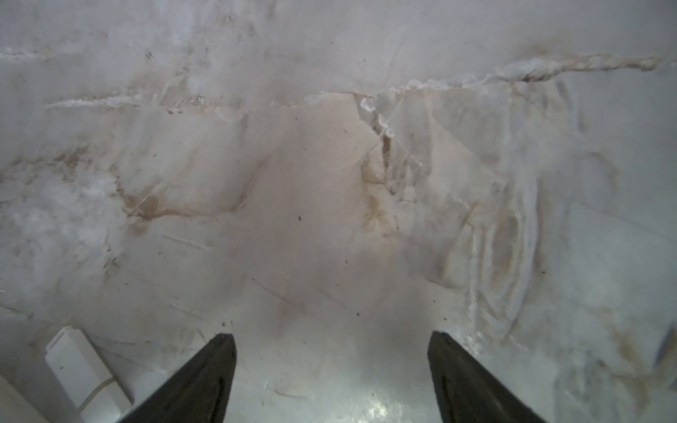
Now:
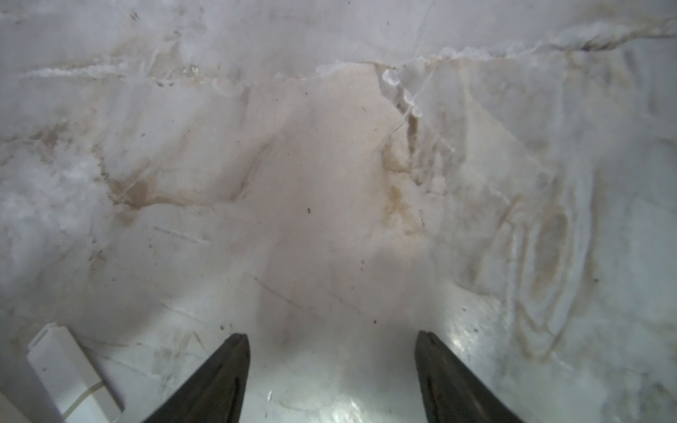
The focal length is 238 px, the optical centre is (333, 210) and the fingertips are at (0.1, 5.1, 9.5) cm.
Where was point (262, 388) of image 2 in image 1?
[259, 379]
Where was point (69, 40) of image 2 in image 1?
[91, 76]
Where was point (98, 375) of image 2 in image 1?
[110, 371]
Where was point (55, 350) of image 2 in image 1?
[71, 350]
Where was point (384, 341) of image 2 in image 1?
[366, 331]
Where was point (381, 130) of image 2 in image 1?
[360, 148]
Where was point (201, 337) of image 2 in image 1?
[204, 333]
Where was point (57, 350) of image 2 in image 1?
[73, 350]
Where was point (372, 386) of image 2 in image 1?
[357, 373]
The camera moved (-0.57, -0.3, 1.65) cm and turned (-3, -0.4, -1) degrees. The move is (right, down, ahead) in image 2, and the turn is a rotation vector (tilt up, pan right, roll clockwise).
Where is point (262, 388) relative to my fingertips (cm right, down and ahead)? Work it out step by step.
In image 1: (259, 379)
Lens distortion: small
Without the rotation = (259, 379) rotated by (3, 0.4, 1) degrees = (261, 359)
Disparity in y = 359 - 388 = -29 px
Pixels from centre = 359 - 210 = 149 px
Depth = (focal length · move down - pixels from centre · move ahead) / disparity = (238 · (-0.3) - 149 · 1.65) / (-29) = (-71.4 - 245.85) / (-29) = -317.25 / (-29) = 10.9 cm
Right of the camera ≈ -3.3 cm
Down from the camera ≈ 7.7 cm
From the fingertips = (right, down, depth) - fingertips = (-3.3, 7.7, 10.9) - (0.1, 5.1, 9.5) = (-3.4, 2.6, 1.4) cm
Is that point where the fingertips would close? no
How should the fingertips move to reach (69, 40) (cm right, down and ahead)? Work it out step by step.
In image 1: (91, 76)
Lens distortion: small
Without the rotation = (91, 76) rotated by (3, 0.4, 1) degrees = (89, 56)
Disparity in x = 89 - 69 = 20 px
Pixels from centre = 89 - 333 = -244 px
Depth = (focal length · move right - pixels from centre · move ahead) / disparity = (238 · (-0.57) - (-244) · 1.65) / 20 = (-135.66 - (-402.6)) / 20 = 266.94 / 20 = 13.3 cm
Right of the camera ≈ -14.8 cm
Down from the camera ≈ -8.9 cm
From the fingertips = (right, down, depth) - fingertips = (-14.8, -8.9, 13.3) - (0.1, 5.1, 9.5) = (-14.9, -14.0, 3.8) cm
Is that point where the fingertips would close? no
